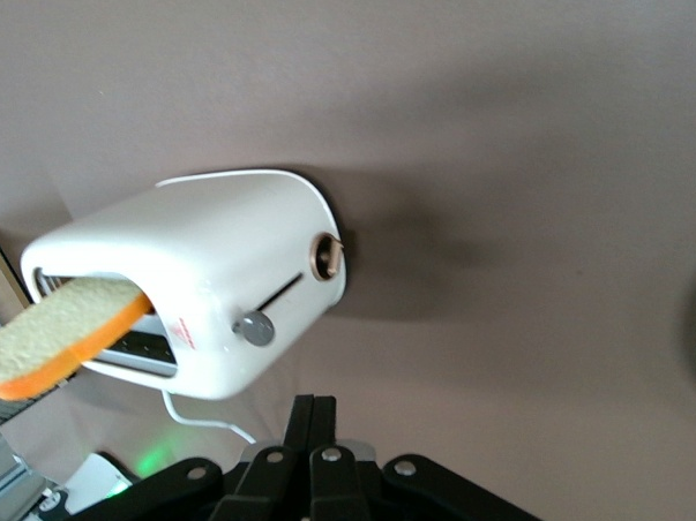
- Which of these is closer to the viewer: the surface at (524, 402) or the surface at (502, 0)? Tell me briefly.
- the surface at (502, 0)
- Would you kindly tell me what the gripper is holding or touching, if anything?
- The gripper doesn't appear to be holding or touching anything.
- What's farther from the viewpoint: the button at (254, 327) or the round dial at (326, 258)? Answer in a sentence.
- The round dial is the more distant one.
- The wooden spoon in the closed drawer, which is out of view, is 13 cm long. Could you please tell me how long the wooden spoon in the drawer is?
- The wooden spoon is 13 cm long.
- Is the surface at (571, 496) further back in the scene than the toaster at (203, 258)?
- yes
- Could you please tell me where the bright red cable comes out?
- The cable is white rather than red, and it comes out from beneath the toaster.
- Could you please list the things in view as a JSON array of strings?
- ["toaster", "slice of bread", "cable", "black gripper"]
